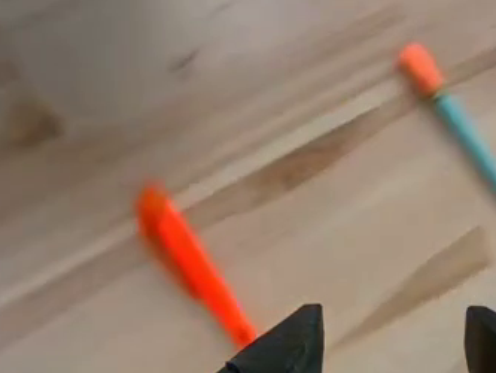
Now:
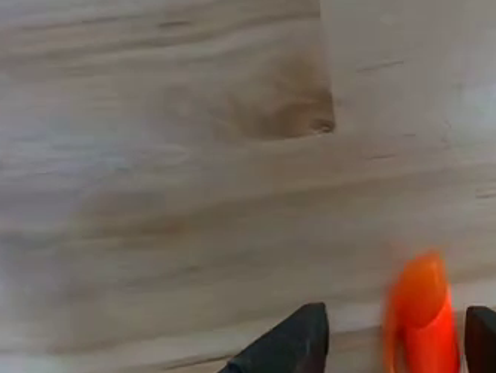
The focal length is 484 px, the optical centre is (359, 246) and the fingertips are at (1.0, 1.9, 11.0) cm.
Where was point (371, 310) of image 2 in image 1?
[129, 225]
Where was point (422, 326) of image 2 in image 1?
[163, 226]
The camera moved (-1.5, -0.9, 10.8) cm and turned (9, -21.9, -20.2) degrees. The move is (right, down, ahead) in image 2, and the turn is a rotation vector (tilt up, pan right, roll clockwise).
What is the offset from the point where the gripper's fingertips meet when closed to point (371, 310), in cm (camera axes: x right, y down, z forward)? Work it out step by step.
Same point in image 1: (129, 225)
Lens distortion: small
Corrected for the turn = (129, 225) rotated by (-9, 21.9, 20.2) degrees = (333, 259)
Shift in y = 259 - 310 = -51 px
Pixels from centre = 259 - 246 = 13 px
Depth = (focal length * move down - pixels from centre * move ahead) / shift = (484 * (-0.9) - 13 * 10.8) / (-51) = (-435.6 - 140.4) / (-51) = -576 / (-51) = 11.3 cm
Right of the camera = (x - centre x) * depth / focal length = (371 - 359) * 11.3 / 484 = 0.3 cm
Down from the camera = (y - centre y) * depth / focal length = (310 - 246) * 11.3 / 484 = 1.5 cm
From the fingertips = (right, down, depth) - fingertips = (0.3, 1.5, 11.3) - (1.0, 1.9, 11.0) = (-0.7, -0.4, 0.3) cm
If I closed now, would that point be between the fingertips? yes
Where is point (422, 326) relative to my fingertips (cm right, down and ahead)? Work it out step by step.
Same point in image 1: (163, 226)
Lens distortion: small
Corrected for the turn = (163, 226) rotated by (-9, 21.9, 20.2) degrees = (359, 270)
Shift in x = 359 - 422 = -63 px
Pixels from centre = 359 - 359 = 0 px
Depth = (focal length * move right - pixels from centre * move ahead) / shift = (484 * (-1.5) - 0 * 10.8) / (-63) = (-726 - 0) / (-63) = -726 / (-63) = 11.5 cm
Right of the camera = (x - centre x) * depth / focal length = (422 - 359) * 11.5 / 484 = 1.5 cm
Down from the camera = (y - centre y) * depth / focal length = (326 - 246) * 11.5 / 484 = 1.9 cm
From the fingertips = (right, down, depth) - fingertips = (1.5, 1.9, 11.5) - (1.0, 1.9, 11.0) = (0.5, 0.0, 0.5) cm
If I closed now, would that point be between the fingertips? maybe
